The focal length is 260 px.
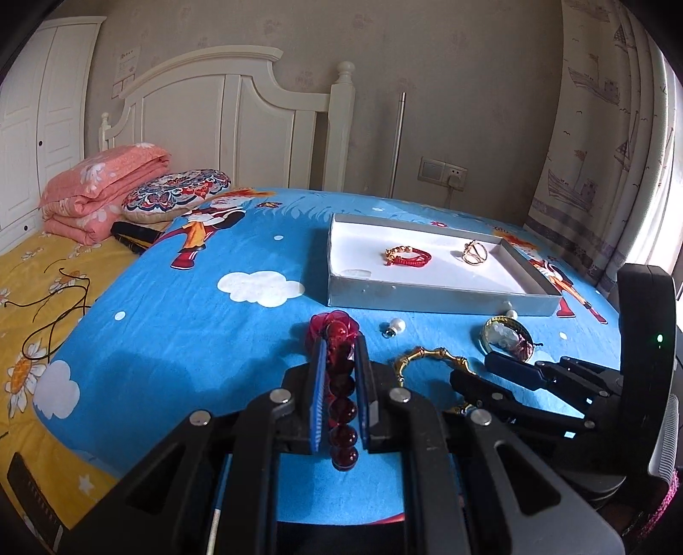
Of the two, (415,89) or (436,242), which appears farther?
(415,89)

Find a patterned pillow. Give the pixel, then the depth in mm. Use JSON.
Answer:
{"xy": [177, 198], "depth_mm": 578}

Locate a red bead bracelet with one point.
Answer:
(341,401)

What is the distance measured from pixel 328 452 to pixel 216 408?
0.244 feet

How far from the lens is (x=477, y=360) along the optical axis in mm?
196

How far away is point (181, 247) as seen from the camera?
306 mm

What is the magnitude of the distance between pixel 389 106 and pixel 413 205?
1.526 ft

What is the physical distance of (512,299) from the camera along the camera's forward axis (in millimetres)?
238

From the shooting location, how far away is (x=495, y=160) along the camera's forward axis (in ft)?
2.503

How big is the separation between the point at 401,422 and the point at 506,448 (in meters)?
0.032

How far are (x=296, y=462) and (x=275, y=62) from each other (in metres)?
1.123

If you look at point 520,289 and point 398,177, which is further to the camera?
point 398,177

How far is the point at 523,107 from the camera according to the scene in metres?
0.627

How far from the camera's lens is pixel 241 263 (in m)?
0.286

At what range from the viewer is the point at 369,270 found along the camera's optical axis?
297 millimetres

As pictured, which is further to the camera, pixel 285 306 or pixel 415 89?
pixel 415 89

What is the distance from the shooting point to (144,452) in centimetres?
9.7

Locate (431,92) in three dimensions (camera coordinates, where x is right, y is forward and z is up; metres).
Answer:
(0.313, 0.696, 0.651)

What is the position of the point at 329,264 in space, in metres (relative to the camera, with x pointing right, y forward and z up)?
(-0.010, 0.234, 0.014)
